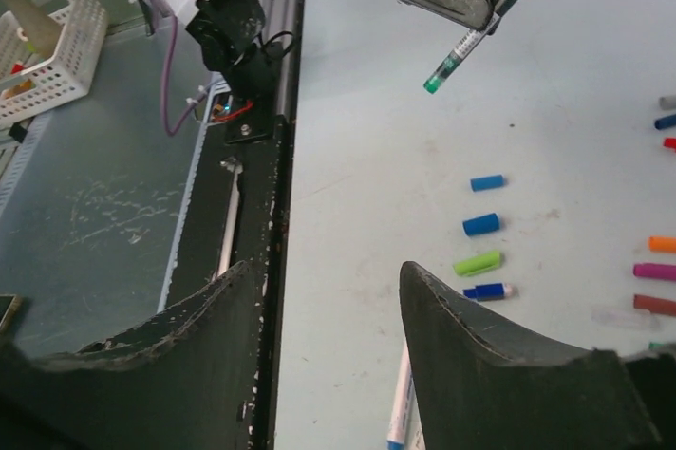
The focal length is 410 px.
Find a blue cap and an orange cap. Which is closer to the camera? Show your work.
Blue cap: at (478, 226), depth ≈ 38.4 cm
Orange cap: at (660, 243), depth ≈ 33.4 cm
Depths: 33.4 < 38.4
Answer: orange cap
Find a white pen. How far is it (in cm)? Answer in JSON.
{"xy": [403, 395], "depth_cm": 32.9}
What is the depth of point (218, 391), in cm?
10.3
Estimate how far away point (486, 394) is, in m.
0.068
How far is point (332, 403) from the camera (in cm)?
35.1
